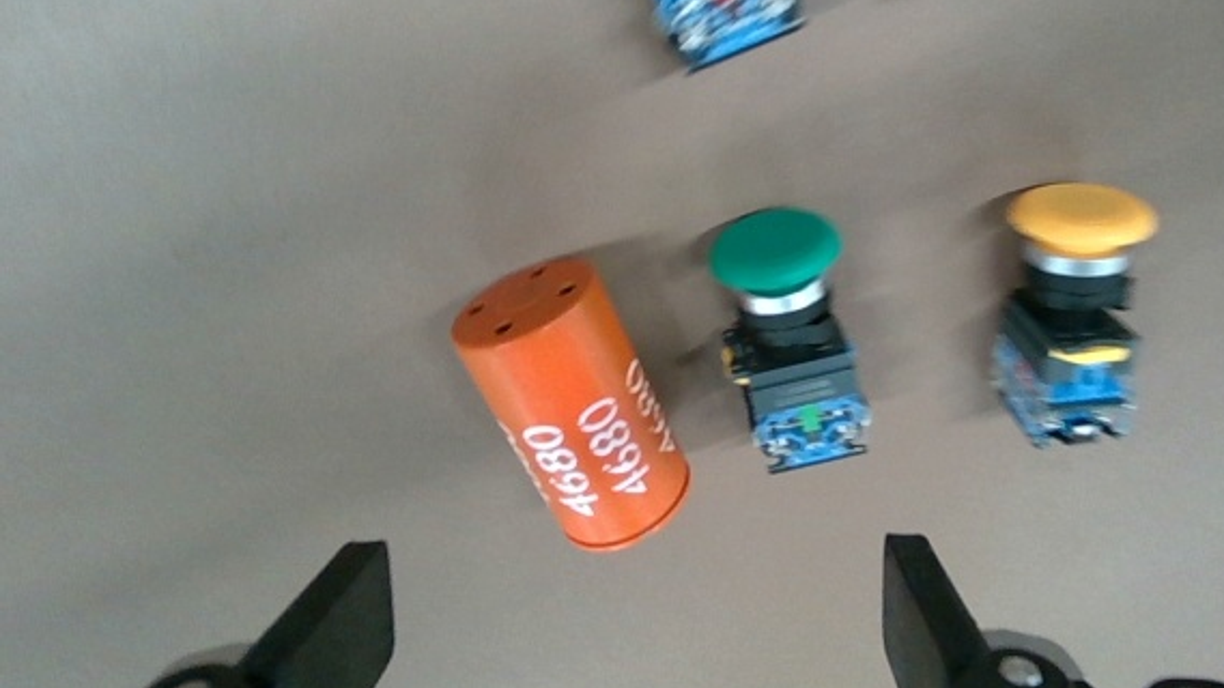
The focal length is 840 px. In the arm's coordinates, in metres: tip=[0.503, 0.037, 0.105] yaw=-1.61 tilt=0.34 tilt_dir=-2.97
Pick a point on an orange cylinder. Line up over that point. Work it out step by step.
Orange cylinder: pixel (543, 345)
Where the gripper would land: (633, 293)
Error right in the image ~ -0.025 m
Error up in the image ~ 0.008 m (measured in the arm's xy plane; from this camera angle, the point appears below the landing spot)
Image right, in the arm's axes = (cos(yaw), sin(yaw)) = (cos(-1.61), sin(-1.61)) = (-0.039, -0.999)
Image up, in the arm's axes = (-sin(yaw), cos(yaw)) = (0.999, -0.039)
Move = error right * image right + error up * image up = -0.025 * (-0.039, -0.999) + 0.008 * (0.999, -0.039) = (0.009, 0.025) m
Target = tip + move = (0.503, 0.037) + (0.009, 0.025) = (0.512, 0.062) m
Distance to move = sqrt(0.009**2 + 0.025**2) = 0.027 m
Lined up before the move (within 0.02 m)? 0.027 >= 0.02, so no
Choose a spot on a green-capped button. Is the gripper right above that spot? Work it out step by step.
Green-capped button: pixel (771, 252)
Where the gripper would land: (633, 293)
Error right in the image ~ 0.039 m
Error up in the image ~ 0.024 m
Image right, in the arm's axes = (cos(yaw), sin(yaw)) = (cos(-1.61), sin(-1.61)) = (-0.039, -0.999)
Image up, in the arm's axes = (-sin(yaw), cos(yaw)) = (0.999, -0.039)
Move = error right * image right + error up * image up = 0.039 * (-0.039, -0.999) + 0.024 * (0.999, -0.039) = (0.022, -0.040) m
Target = tip + move = (0.503, 0.037) + (0.022, -0.040) = (0.525, -0.003) m
Distance to move = sqrt(0.022**2 + (-0.040)**2) = 0.046 m
Lined up (within 0.02 m)? 0.046 >= 0.02, so no
